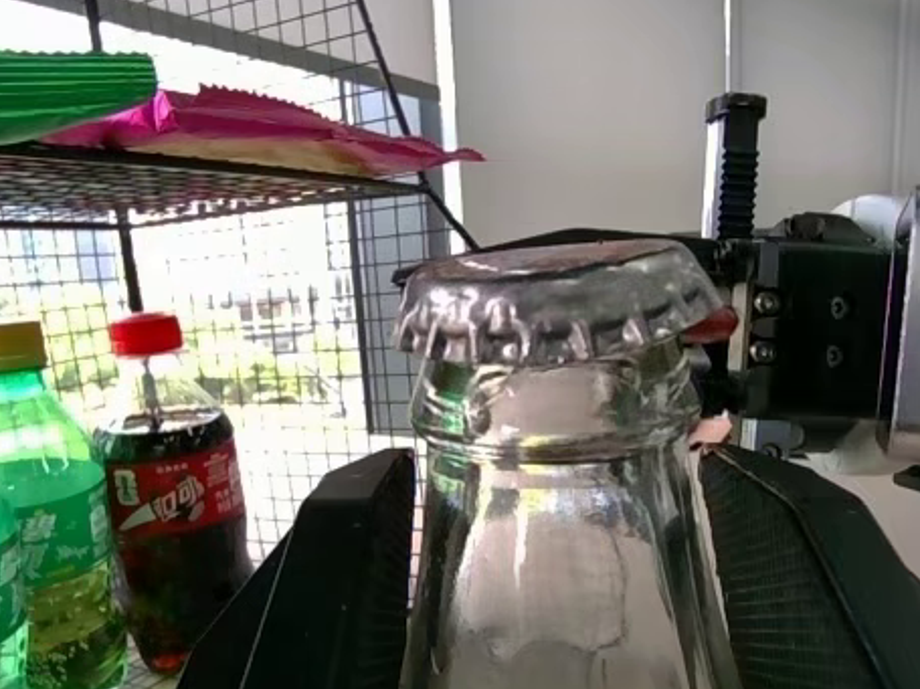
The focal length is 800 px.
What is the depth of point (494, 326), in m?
0.082
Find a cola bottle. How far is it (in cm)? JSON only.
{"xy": [166, 441], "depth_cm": 33.6}
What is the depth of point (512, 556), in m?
0.084
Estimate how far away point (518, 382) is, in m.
0.084
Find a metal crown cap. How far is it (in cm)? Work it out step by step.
Location: (571, 304)
Edge pixels: (399, 318), (715, 292)
Apparent span = √((715 − 399)² + (318 − 292)²) = 317 px
Physical span ≈ 3.4 cm
Distance = focal length × physical span ÷ apparent span = 800 × 3.4 ÷ 317 = 8.6 cm
